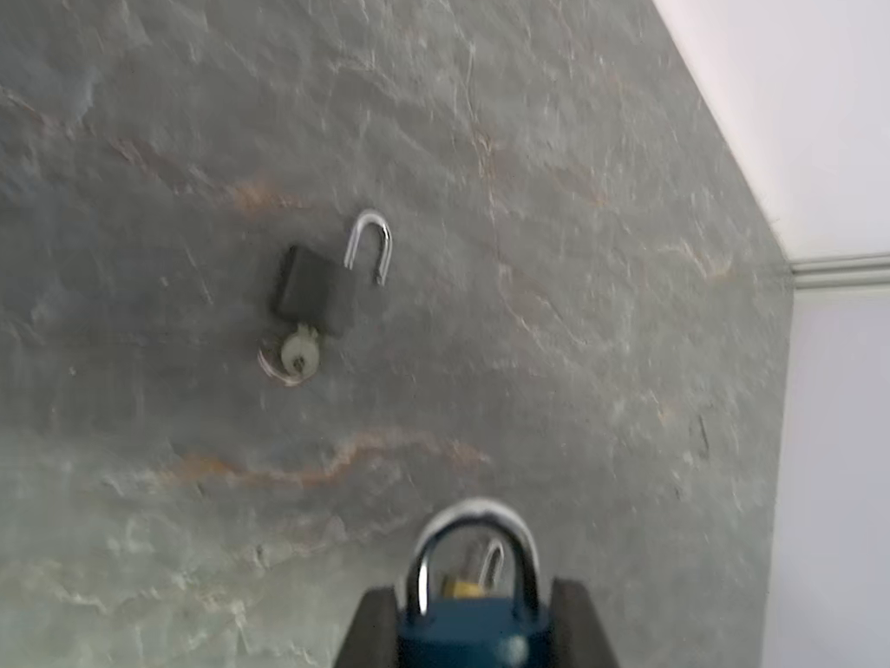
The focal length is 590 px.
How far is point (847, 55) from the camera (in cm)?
54.8
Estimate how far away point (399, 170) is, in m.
0.293
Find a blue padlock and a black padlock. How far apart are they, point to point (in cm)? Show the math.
Blue padlock: pixel (470, 642), depth ≈ 7.8 cm
Black padlock: pixel (314, 284), depth ≈ 24.3 cm
Difference in the image plane ≈ 7.7 cm
Depth difference = 24.3 − 7.8 = 16.5 cm
Distance = √(difference in the image plane² + depth difference²) = √(7.7² + 16.5²) = 18.2 cm
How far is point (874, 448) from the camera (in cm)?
67.5
